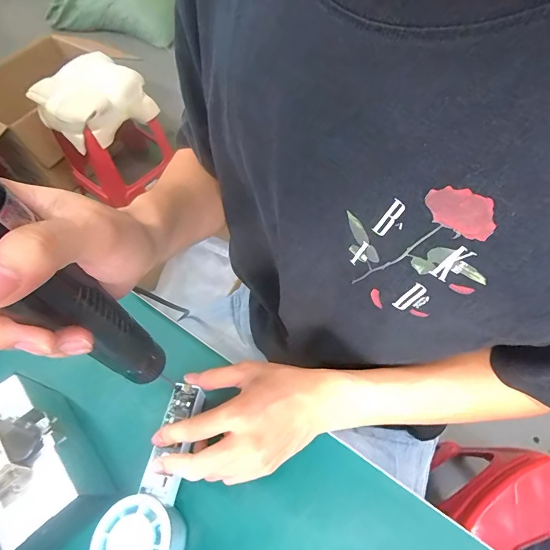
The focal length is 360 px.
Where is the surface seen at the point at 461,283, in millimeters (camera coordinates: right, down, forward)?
(116, 5, 221)

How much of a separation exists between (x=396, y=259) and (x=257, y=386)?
16.4cm

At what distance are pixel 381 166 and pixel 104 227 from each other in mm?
151

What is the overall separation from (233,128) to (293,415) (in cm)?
24.7

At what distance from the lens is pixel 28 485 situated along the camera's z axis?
26.4 cm

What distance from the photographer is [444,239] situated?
0.207 metres

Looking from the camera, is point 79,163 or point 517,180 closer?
point 517,180

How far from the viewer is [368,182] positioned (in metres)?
0.217

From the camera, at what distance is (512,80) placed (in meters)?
0.150

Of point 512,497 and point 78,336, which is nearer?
point 78,336

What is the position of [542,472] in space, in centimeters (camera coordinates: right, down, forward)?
(43.7, 32.2, 58.0)

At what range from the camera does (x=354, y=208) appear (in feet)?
0.777

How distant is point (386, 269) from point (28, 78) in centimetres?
192.8

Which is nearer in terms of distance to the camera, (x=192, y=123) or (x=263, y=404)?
(x=263, y=404)

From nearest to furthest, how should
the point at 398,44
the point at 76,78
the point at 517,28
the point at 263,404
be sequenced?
1. the point at 517,28
2. the point at 398,44
3. the point at 263,404
4. the point at 76,78

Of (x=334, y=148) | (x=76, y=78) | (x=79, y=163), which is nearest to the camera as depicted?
(x=334, y=148)

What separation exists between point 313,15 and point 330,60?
0.024 meters

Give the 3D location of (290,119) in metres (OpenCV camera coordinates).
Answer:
(0.010, -0.100, 0.228)

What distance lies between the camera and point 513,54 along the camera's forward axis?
0.145m

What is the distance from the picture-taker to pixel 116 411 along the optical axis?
36.1cm

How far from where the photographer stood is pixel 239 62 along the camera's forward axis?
24.5 cm

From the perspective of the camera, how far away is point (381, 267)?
0.827 feet

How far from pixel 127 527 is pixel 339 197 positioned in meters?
0.290
